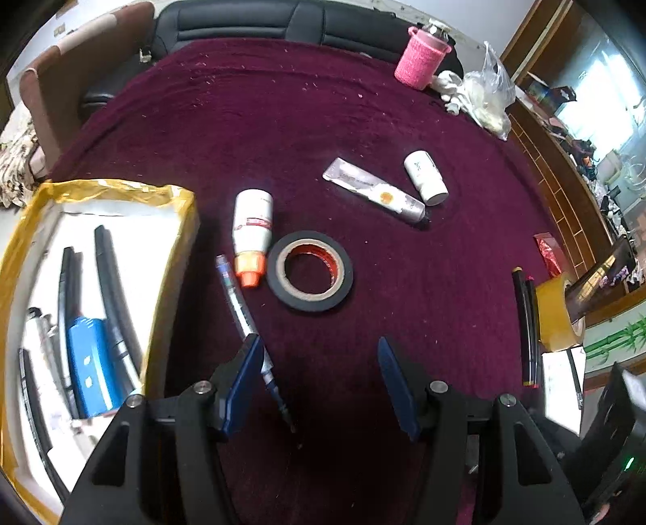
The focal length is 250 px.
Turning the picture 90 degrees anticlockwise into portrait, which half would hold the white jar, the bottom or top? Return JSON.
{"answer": "top"}

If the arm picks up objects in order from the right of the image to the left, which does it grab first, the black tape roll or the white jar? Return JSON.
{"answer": "the white jar"}

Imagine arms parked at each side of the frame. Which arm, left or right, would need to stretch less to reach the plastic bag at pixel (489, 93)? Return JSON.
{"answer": "right"}

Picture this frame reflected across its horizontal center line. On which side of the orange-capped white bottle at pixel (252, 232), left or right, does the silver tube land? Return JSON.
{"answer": "right"}

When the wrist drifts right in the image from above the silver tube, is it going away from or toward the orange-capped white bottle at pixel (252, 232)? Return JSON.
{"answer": "away from"}

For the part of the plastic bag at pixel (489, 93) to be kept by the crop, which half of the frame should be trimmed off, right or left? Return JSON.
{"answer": "left"}

